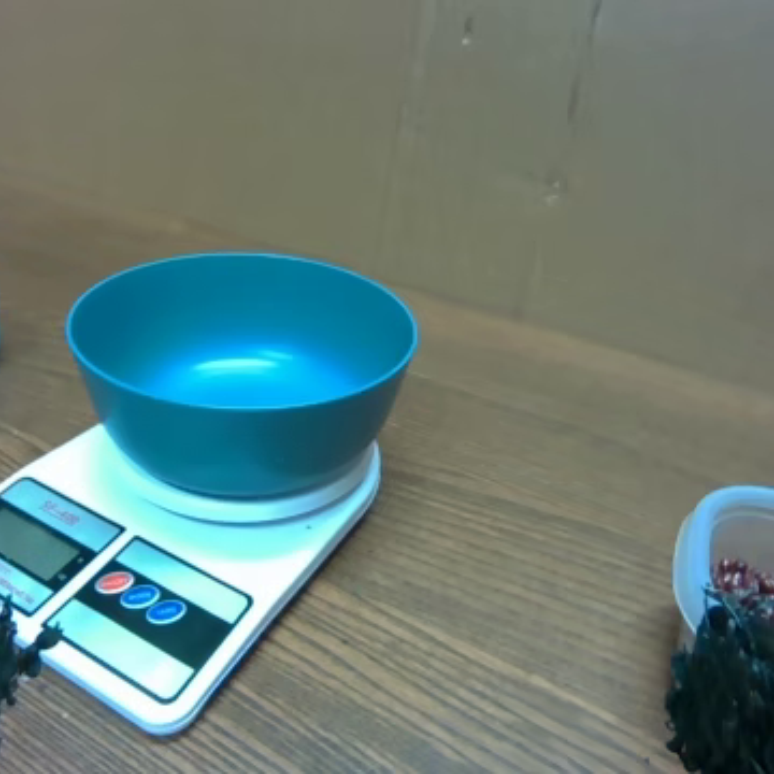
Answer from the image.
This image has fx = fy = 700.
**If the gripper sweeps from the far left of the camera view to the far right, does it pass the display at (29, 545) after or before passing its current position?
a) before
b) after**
a

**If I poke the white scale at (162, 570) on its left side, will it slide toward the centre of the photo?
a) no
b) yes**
b

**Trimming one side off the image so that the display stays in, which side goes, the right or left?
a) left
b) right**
b

